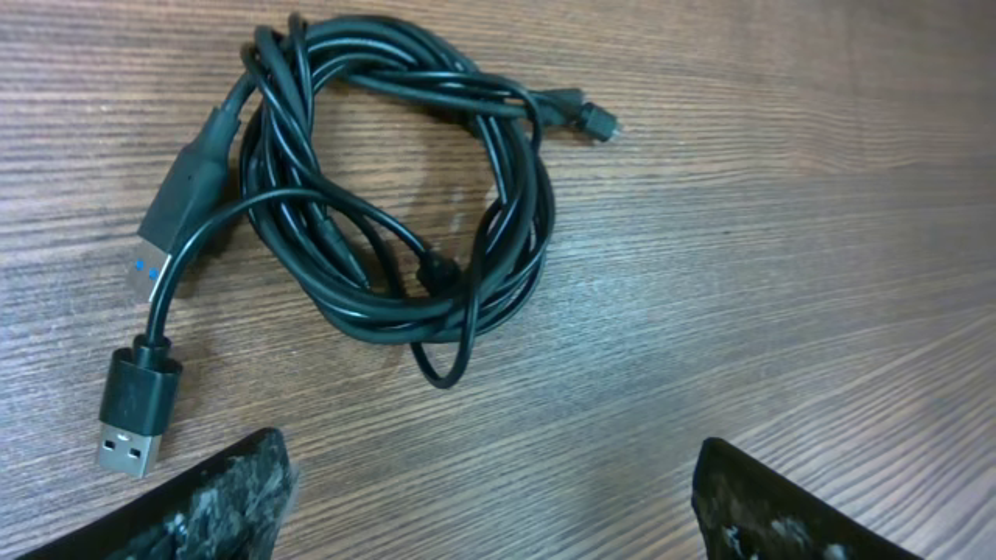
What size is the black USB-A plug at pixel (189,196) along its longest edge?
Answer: 5.1 cm.
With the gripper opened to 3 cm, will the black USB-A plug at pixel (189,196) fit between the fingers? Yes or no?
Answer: Yes.
